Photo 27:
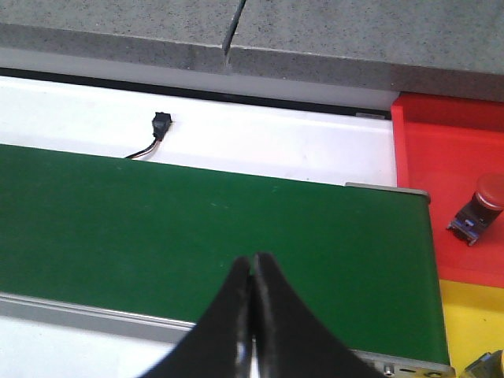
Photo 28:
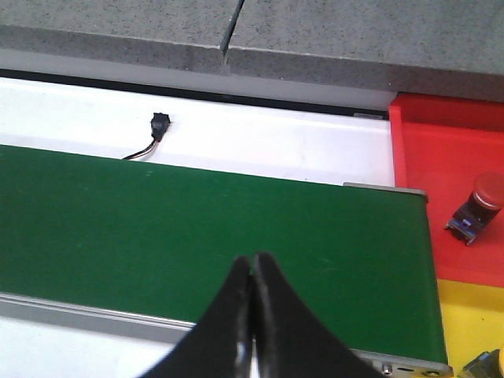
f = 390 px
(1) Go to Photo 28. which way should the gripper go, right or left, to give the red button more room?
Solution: left
